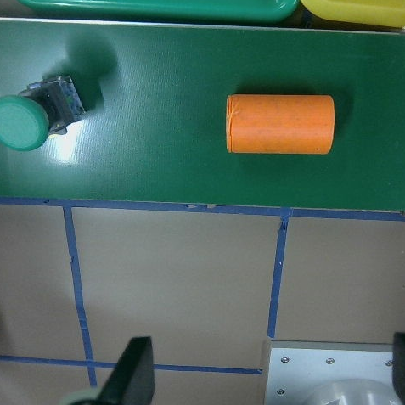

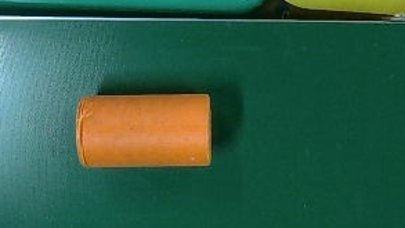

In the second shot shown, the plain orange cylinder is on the left.
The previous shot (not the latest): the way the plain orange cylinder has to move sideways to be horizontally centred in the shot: left.
